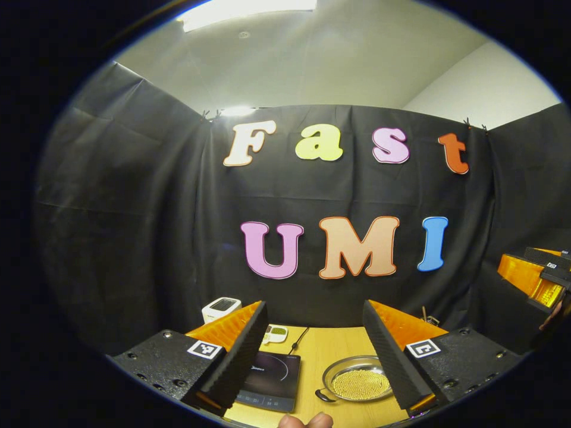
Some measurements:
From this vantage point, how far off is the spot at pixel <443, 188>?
65.1 cm
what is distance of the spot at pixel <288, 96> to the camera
172.8 cm
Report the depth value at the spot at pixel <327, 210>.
77.8 cm
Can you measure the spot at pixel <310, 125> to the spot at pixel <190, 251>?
94.7 cm
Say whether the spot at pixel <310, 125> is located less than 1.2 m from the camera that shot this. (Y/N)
Y
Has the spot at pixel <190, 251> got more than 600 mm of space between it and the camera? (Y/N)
Y
